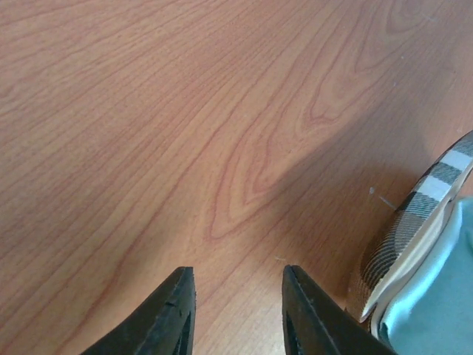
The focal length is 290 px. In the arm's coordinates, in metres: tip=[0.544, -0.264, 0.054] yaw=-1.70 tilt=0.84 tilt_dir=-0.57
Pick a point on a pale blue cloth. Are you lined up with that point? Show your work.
Pale blue cloth: at (427, 319)
Where the gripper would land if it went straight down: (200, 280)
Error right in the picture ≈ 0.126 m
Error up in the picture ≈ -0.021 m
Picture right, in the arm's axes = (cos(yaw), sin(yaw)) = (cos(-1.70), sin(-1.70)) = (-0.129, -0.992)
Picture up, in the arm's axes = (-sin(yaw), cos(yaw)) = (0.992, -0.129)
Move = error right × picture right + error up × picture up = 0.126 × (-0.129, -0.992) + (-0.021) × (0.992, -0.129) = (-0.037, -0.122) m
Goal = tip + move = (0.544, -0.264) + (-0.037, -0.122) = (0.507, -0.386) m
Distance to move = √((-0.037)² + (-0.122)²) = 0.127 m
Lined up (within 0.02 m)? 0.127 ≥ 0.02, so no
